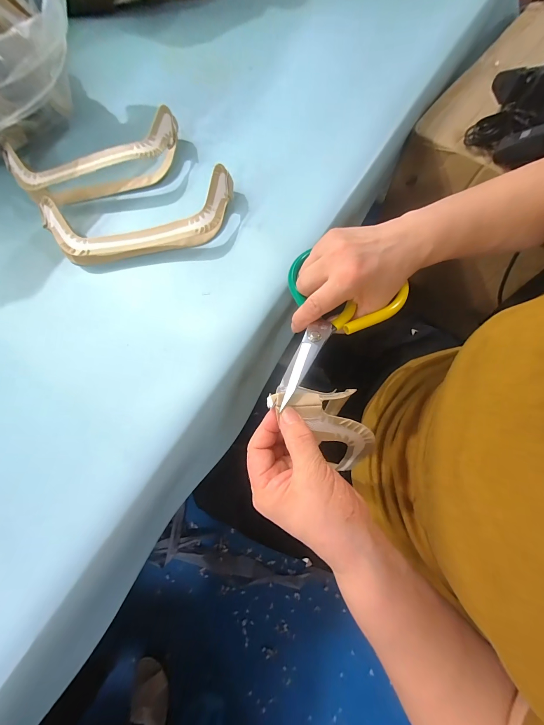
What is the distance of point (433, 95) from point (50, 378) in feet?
2.221

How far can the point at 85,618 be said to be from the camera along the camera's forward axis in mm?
290

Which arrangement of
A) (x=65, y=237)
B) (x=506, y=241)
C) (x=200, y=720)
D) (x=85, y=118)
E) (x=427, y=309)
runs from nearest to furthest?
(x=506, y=241)
(x=65, y=237)
(x=85, y=118)
(x=427, y=309)
(x=200, y=720)

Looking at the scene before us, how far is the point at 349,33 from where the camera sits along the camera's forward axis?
1.472 ft

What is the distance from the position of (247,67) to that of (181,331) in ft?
1.458

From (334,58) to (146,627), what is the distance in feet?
4.533

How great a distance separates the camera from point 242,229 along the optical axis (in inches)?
14.20

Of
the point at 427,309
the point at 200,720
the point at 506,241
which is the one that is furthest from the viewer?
the point at 200,720

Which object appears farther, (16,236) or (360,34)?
(360,34)

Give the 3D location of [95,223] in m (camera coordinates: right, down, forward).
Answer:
(-0.237, -0.188, 0.385)

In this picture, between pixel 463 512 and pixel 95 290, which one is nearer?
pixel 463 512

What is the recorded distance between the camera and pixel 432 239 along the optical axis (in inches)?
10.00

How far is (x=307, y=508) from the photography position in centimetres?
18.9

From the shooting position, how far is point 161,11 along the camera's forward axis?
19.25 inches

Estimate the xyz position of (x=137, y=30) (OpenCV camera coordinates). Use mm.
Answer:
(-228, -564, 486)

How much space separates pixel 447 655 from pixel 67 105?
0.741 metres

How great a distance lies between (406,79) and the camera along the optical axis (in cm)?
42.9

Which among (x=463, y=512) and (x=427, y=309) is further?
(x=427, y=309)

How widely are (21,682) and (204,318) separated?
37.7 cm

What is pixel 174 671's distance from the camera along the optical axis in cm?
78.5

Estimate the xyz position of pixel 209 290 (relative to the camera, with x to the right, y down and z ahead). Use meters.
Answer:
(-0.075, -0.085, 0.340)

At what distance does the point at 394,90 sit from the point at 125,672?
4.758 feet

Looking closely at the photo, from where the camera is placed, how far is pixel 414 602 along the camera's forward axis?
0.651 feet
